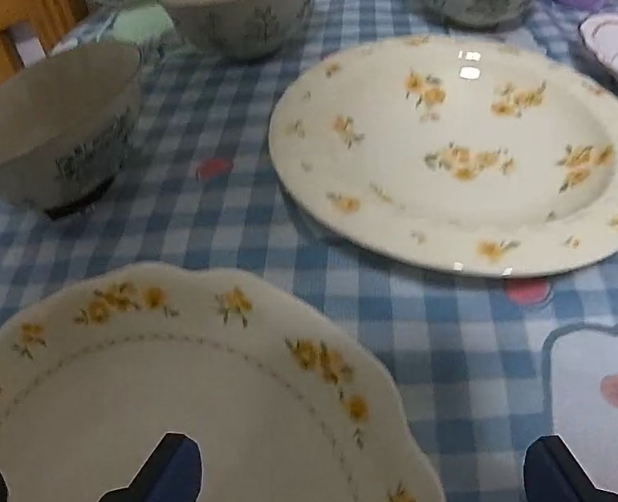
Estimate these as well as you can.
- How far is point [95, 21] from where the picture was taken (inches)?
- 20.3 inches
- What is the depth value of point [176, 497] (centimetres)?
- 9.2 centimetres
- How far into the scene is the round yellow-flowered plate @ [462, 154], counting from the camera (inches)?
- 10.3 inches
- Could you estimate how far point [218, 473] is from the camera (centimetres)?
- 16.5 centimetres
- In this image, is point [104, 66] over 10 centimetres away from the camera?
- yes
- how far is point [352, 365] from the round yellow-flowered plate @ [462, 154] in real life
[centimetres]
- 15.6 centimetres
